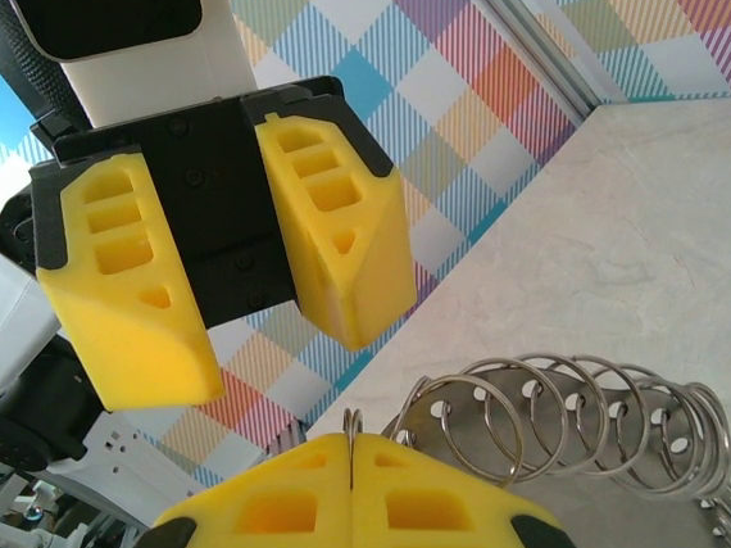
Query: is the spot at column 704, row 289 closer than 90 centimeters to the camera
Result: yes
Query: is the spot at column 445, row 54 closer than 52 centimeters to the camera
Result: no
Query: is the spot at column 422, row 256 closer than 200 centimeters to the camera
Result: yes
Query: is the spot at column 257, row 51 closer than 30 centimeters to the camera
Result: no
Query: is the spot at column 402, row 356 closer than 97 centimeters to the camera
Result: yes
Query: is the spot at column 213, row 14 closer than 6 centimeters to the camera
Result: no
